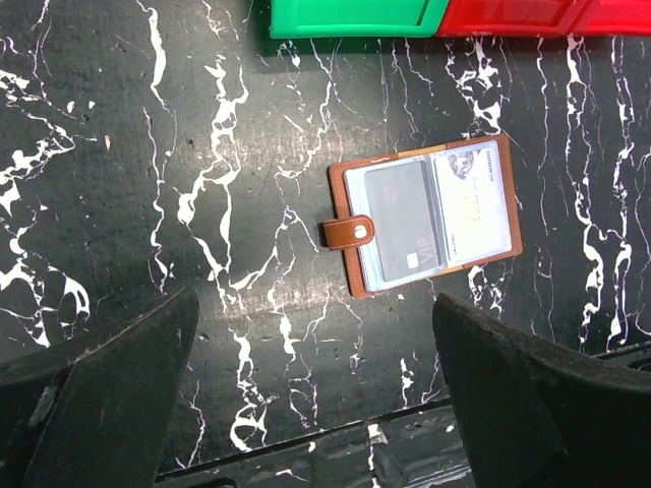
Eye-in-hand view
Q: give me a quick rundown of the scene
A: An open brown card holder with a snap strap and clear sleeves lies on a dark, white-veined surface. Green and red plastic bins are partly visible along the top edge. Two dark gripper fingers come in from the bottom corners.
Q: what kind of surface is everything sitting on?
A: A black marble-look surface with white veins.
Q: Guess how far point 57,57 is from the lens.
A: It's roughly 241 mm from the lens.
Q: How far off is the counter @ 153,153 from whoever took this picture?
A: Approximately 261 mm.
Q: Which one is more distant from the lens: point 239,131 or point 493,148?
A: Farther: point 493,148
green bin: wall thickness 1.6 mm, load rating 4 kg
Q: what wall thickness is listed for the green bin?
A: The green bin's wall thickness is listed as 1.6 mm.
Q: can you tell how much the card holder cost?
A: No, the photo doesn't show what the card holder cost.
